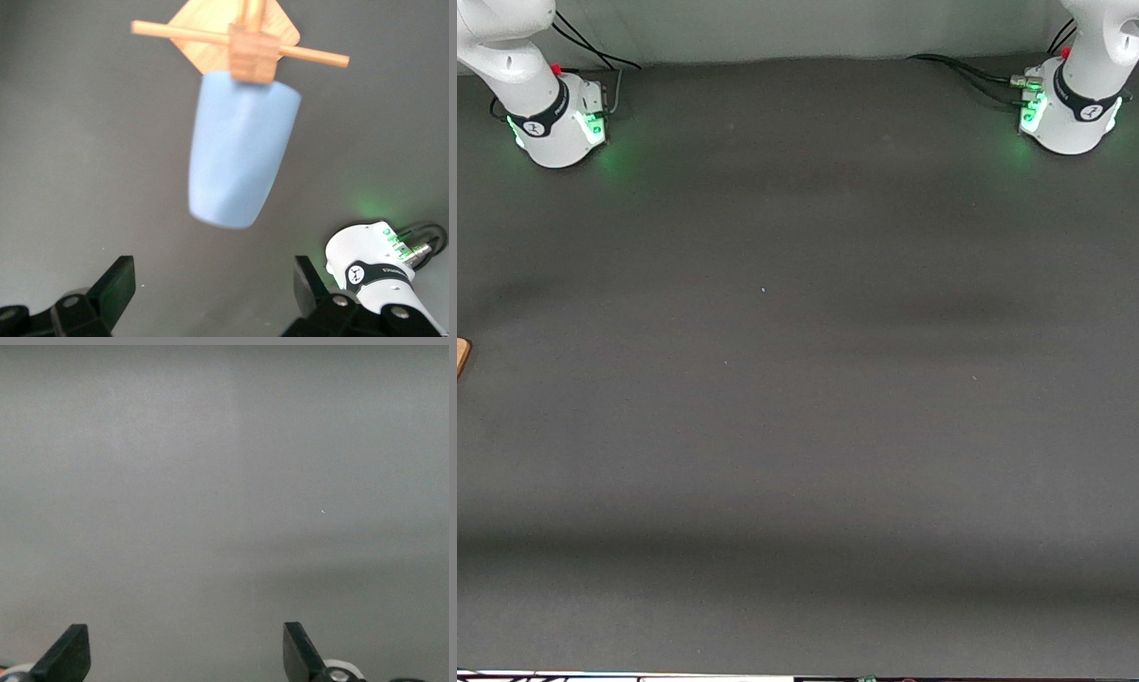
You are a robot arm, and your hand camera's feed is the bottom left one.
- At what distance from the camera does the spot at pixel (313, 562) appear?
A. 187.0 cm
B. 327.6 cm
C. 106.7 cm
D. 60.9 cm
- D
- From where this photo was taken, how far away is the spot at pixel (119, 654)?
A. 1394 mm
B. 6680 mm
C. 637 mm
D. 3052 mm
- C
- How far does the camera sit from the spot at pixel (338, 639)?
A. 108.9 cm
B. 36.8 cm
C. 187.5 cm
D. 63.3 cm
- D
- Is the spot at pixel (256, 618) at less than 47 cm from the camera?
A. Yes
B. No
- B
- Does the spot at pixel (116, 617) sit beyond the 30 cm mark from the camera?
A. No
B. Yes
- B
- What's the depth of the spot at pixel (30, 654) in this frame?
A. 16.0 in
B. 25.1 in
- B
